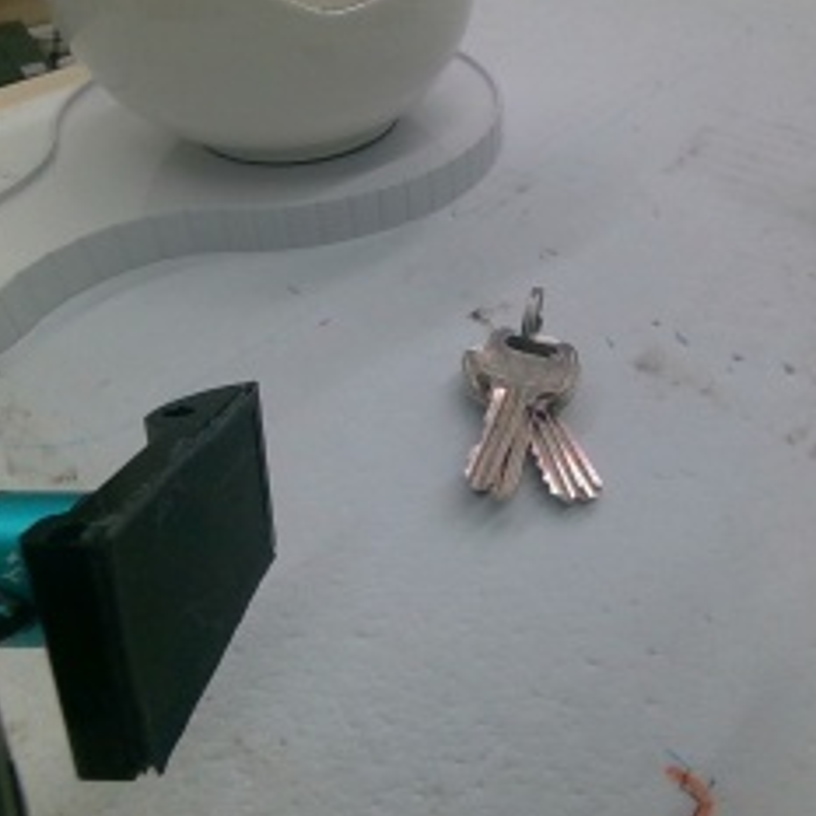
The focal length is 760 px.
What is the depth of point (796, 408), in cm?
20.0
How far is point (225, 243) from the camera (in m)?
0.244
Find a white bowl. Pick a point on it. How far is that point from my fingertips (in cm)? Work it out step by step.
Where the fingertips would meet: pixel (562, 467), depth ≈ 11.4 cm
White bowl: pixel (278, 78), depth ≈ 21.8 cm
Forward = object depth - fingertip depth = 21.8 - 11.4 = 10.4 cm
Right of the fingertips ≈ -7.3 cm
Down from the fingertips ≈ -10.5 cm
Total distance = √(forward² + right² + down²) = √(10.4² + (-7.3)² + (-10.5)²) = 16.5 cm
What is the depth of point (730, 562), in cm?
16.6
